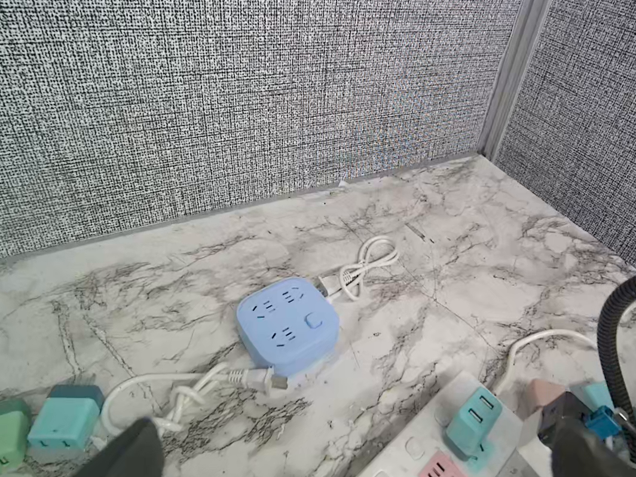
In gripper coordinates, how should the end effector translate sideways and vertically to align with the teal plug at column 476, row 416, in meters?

Right by 0.106 meters, down by 0.205 meters

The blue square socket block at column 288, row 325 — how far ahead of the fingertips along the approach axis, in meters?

0.267 meters

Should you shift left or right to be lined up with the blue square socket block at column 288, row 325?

Left

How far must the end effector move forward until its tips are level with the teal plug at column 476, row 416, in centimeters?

16.2 centimeters

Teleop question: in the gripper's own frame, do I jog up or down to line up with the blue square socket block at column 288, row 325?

Down

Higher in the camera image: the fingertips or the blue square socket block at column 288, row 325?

The blue square socket block at column 288, row 325

